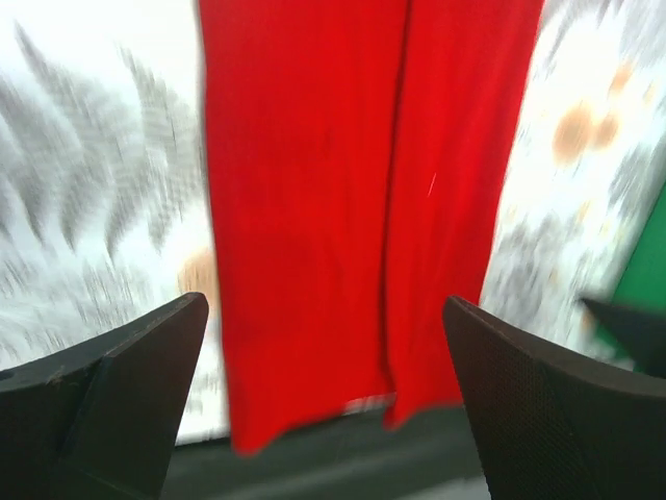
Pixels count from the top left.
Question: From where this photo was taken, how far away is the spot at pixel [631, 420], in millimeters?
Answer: 57

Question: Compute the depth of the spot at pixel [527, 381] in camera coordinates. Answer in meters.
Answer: 0.086

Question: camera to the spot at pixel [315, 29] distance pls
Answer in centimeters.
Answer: 19.8

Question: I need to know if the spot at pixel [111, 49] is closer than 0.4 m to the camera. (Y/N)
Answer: Y

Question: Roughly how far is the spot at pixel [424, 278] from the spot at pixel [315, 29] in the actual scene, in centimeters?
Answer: 17.8

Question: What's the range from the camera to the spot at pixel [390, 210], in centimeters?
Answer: 26.1

